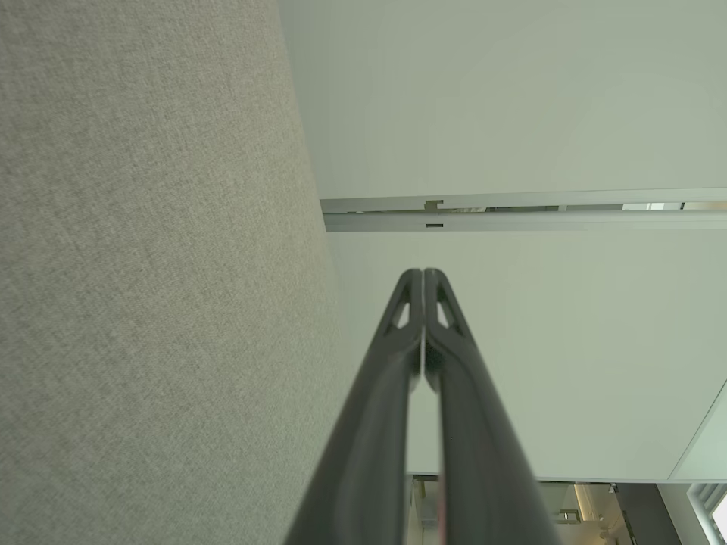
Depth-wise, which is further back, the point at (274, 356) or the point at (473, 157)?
the point at (473, 157)
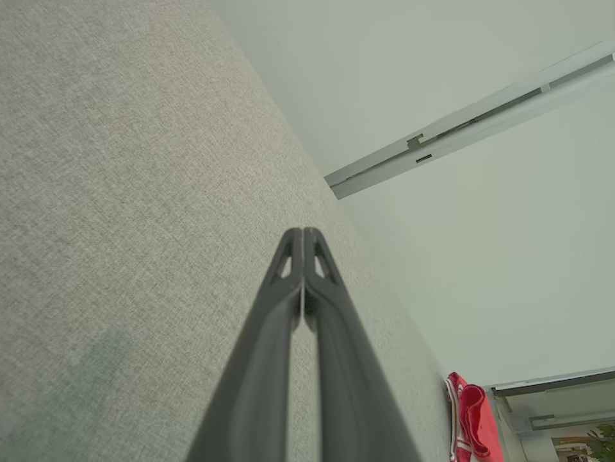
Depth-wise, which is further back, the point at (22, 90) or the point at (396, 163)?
the point at (396, 163)
